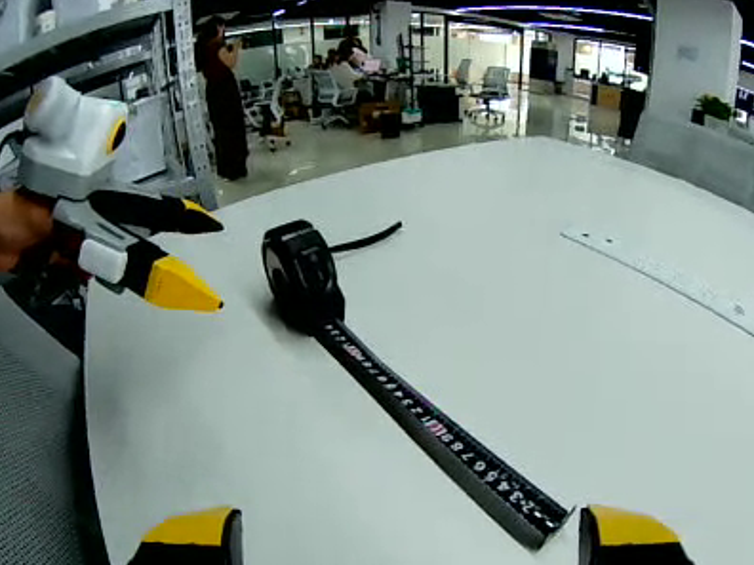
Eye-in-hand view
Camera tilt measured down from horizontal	32°
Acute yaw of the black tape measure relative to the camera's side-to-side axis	52°
